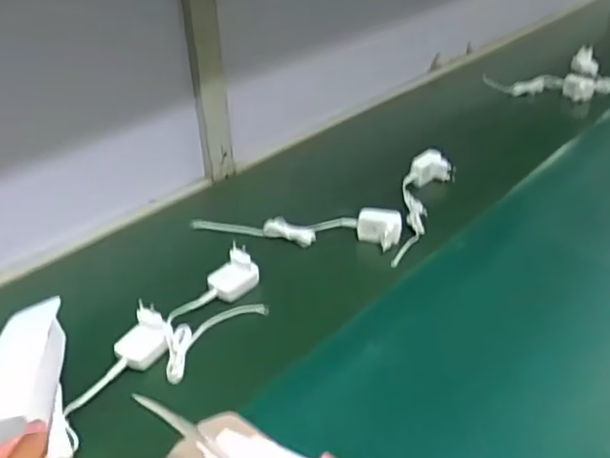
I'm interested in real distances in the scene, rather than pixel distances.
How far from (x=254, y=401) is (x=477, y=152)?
981 mm

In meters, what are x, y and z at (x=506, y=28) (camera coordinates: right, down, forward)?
(0.523, -0.522, 1.560)

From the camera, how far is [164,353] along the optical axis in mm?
679

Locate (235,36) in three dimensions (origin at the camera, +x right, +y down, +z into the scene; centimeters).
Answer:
(-21.8, -60.8, 189.8)

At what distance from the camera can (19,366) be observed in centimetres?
55.5

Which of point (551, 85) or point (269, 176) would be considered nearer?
point (269, 176)

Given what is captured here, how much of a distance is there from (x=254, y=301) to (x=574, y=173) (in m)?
0.591

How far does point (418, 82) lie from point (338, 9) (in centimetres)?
44.6

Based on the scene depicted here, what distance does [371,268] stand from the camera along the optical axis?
0.808 m

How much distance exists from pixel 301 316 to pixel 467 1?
49.52 inches

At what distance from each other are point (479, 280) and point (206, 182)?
0.510 metres

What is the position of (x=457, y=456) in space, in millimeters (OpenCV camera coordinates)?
(143, 214, 563)

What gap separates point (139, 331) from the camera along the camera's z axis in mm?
682

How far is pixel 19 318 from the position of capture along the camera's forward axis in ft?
1.998

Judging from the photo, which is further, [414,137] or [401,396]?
[414,137]

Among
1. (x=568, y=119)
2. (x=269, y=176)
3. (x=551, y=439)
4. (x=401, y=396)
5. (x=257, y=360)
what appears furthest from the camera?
(x=568, y=119)

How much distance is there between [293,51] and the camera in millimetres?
1870

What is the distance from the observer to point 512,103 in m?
1.384

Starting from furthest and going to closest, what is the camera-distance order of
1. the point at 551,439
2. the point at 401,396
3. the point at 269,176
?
the point at 269,176
the point at 401,396
the point at 551,439

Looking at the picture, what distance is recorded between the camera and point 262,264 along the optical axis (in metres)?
0.833

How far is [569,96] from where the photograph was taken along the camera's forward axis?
1337 mm

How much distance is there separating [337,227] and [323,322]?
21.6 centimetres

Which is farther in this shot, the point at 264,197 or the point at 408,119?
the point at 408,119
